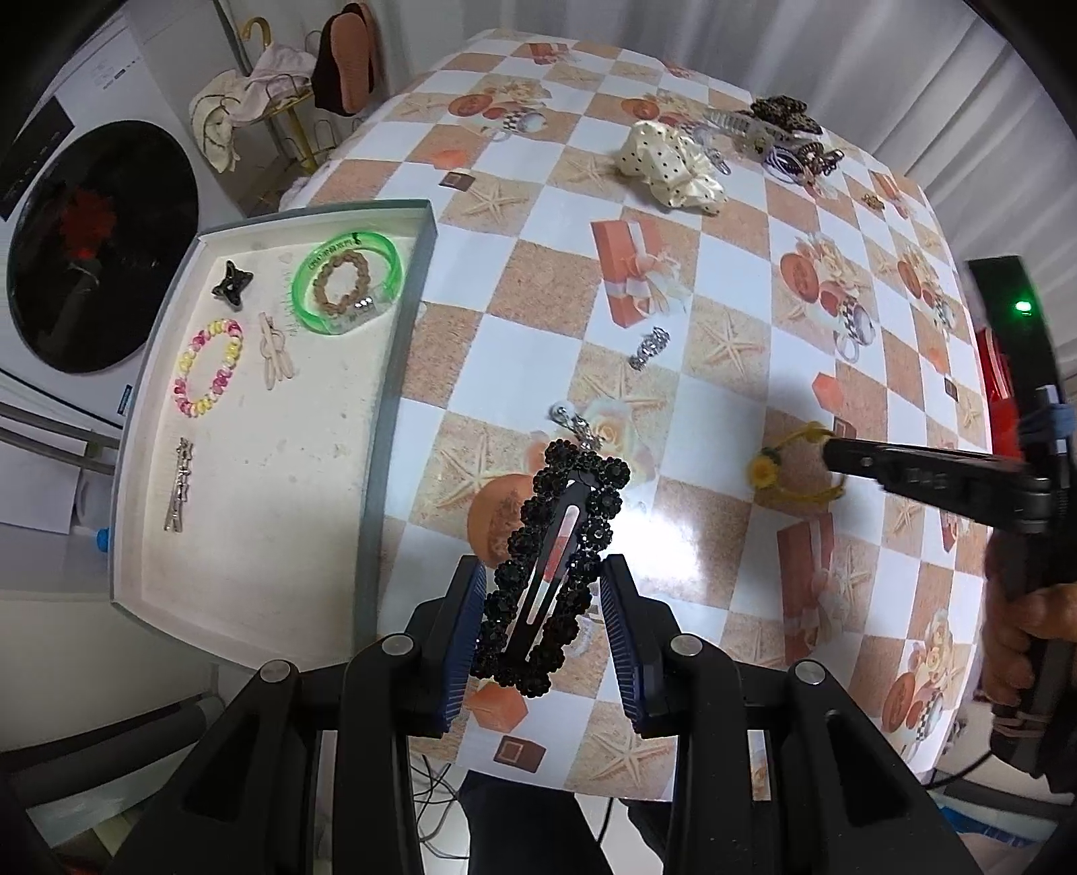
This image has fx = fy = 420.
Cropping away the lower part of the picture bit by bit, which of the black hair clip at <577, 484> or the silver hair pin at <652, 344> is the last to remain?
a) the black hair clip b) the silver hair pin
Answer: b
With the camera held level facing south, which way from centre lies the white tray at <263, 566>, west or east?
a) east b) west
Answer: a
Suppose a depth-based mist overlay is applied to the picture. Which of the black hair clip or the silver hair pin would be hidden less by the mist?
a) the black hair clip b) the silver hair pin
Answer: a
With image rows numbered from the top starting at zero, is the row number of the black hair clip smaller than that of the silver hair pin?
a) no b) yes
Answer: a
